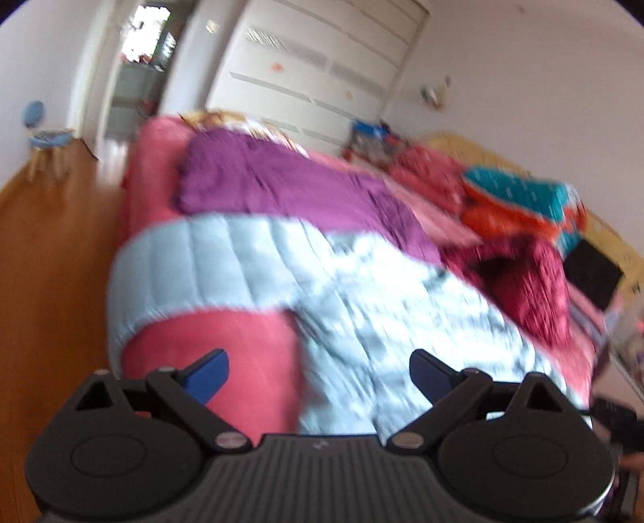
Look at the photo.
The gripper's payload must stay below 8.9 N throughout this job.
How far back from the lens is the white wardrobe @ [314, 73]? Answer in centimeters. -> About 210.0 centimetres from the camera.
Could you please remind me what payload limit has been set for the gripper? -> The payload limit is 8.9 N.
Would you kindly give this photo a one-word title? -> Bedroom
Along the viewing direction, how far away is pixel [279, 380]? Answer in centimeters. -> Maybe 24.2 centimetres.
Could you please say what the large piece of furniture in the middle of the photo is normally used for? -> It is normally used for sleeping or resting on.
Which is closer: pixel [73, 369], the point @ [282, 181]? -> The point @ [282, 181] is closer to the camera.
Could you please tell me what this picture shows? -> A robot or hand-held gripper faces a bed strewn with colourful covers and cushions in a room with a wooden floor and white walls.
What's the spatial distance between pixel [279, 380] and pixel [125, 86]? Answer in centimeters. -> Close to 403.7 centimetres.
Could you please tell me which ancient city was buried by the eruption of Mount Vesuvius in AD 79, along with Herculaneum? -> The city of Pompeii was buried by that eruption.
